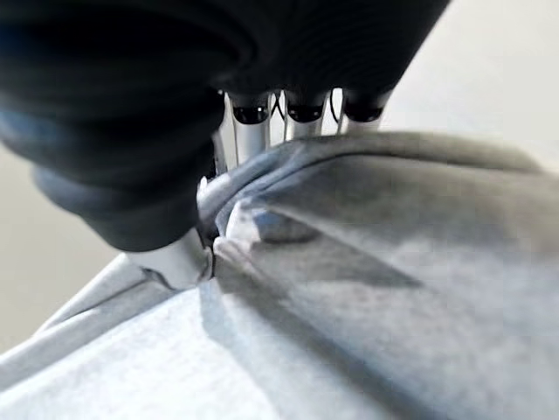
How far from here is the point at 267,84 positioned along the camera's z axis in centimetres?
7.5

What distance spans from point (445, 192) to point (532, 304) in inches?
1.90

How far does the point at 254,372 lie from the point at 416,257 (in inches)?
2.88

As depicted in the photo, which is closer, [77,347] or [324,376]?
[324,376]

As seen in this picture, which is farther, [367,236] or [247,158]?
[247,158]

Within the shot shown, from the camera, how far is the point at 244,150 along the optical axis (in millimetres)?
143

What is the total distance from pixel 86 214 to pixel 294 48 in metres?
0.063

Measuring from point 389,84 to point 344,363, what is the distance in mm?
92

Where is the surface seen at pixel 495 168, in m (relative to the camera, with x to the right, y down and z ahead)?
(0.100, -0.024, 0.120)

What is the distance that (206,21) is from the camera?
0.047 m

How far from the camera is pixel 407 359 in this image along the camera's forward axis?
9.1 cm

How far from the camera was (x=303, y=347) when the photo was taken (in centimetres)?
10.0

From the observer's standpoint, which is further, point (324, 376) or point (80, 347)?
point (80, 347)

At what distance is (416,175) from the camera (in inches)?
4.82

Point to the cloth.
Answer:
(367,263)

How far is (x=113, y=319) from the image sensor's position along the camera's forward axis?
0.132 meters

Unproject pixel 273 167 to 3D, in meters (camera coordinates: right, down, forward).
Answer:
(0.004, -0.027, 0.133)

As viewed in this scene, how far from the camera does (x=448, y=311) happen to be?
9.5 cm
